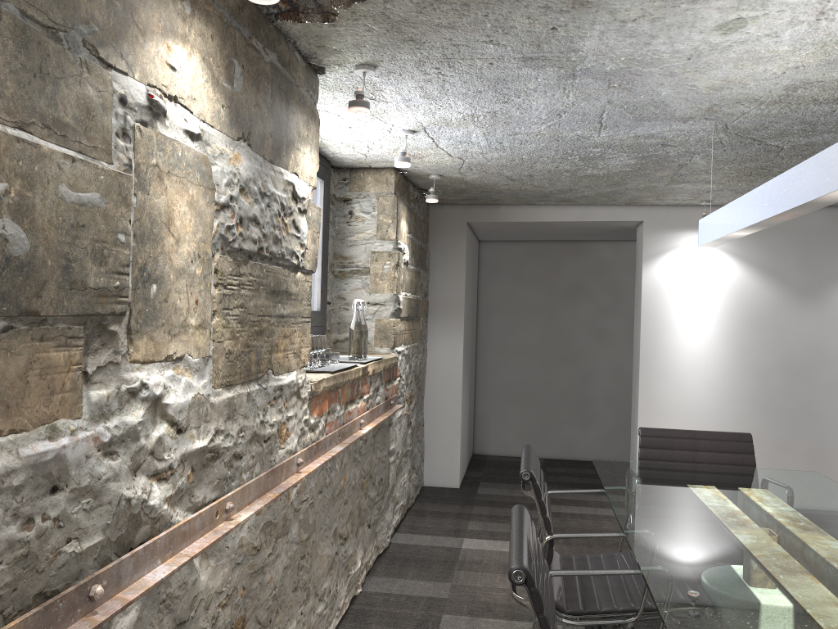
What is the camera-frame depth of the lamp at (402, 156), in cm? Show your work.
Opposite edges: (408, 128), (401, 169)
True size parallel to the image plane ≈ 18.9 cm
Size in the image = √((408 - 401)² + (169 - 128)²) = 42 px
Focal length ≈ 730 px
Depth = focal length × true size / size in the image = 730 × 18.9 / 42 = 328.5 cm
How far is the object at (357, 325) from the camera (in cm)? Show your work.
Opposite edges: (360, 299), (357, 359)
True size parallel to the image plane ≈ 29.8 cm
Size in the image = √((360 - 357)² + (359 - 299)²) = 60 px
Depth = focal length × true size / size in the image = 730 × 29.8 / 60 = 362.6 cm
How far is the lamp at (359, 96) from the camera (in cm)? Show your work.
Opposite edges: (365, 63), (358, 113)
True size parallel to the image plane ≈ 17.3 cm
Size in the image = √((365 - 358)² + (113 - 63)²) = 50 px
Depth = focal length × true size / size in the image = 730 × 17.3 / 50 = 252.6 cm
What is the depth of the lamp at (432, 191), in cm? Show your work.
Opposite edges: (434, 173), (431, 203)
True size parallel to the image plane ≈ 18.1 cm
Size in the image = √((434 - 431)² + (203 - 173)²) = 30 px
Depth = focal length × true size / size in the image = 730 × 18.1 / 30 = 440.4 cm
